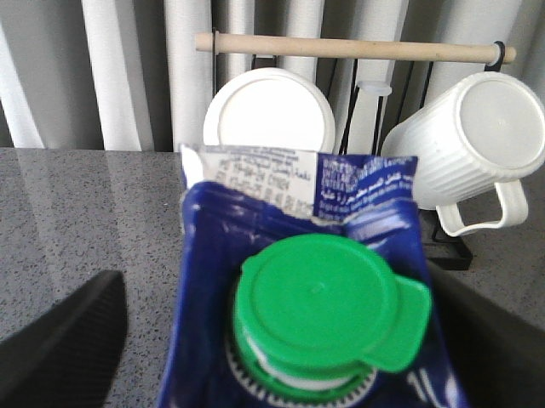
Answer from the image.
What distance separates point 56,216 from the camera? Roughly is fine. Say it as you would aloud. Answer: sixteen inches
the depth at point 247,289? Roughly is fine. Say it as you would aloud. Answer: three inches
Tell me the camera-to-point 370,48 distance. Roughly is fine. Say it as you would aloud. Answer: twelve inches
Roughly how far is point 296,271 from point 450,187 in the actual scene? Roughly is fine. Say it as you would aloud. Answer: ten inches
